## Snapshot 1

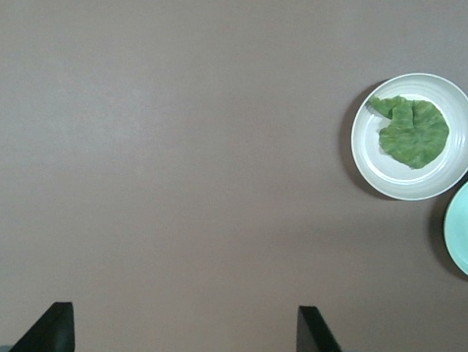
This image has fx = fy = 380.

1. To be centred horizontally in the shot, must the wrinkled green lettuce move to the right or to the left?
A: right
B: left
B
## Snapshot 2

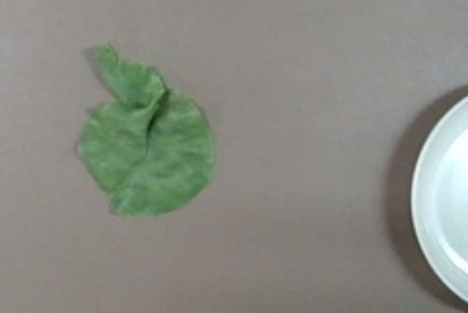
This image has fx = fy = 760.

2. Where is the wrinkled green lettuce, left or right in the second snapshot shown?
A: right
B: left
B
